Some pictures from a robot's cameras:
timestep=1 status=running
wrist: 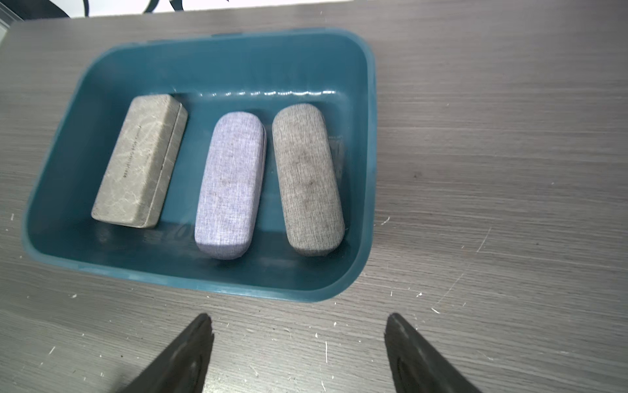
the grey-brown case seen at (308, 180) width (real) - 56 millimetres
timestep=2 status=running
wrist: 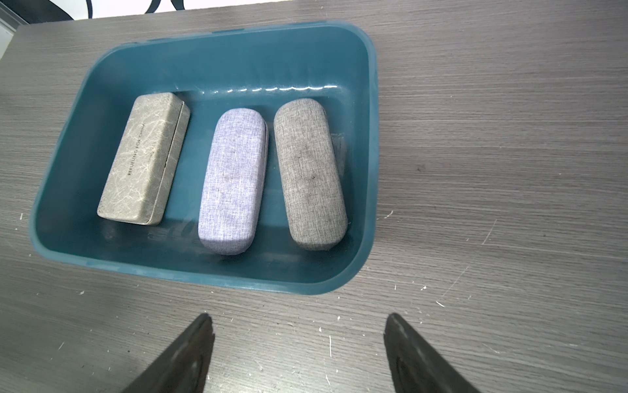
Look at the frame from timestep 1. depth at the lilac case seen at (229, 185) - 228 millimetres
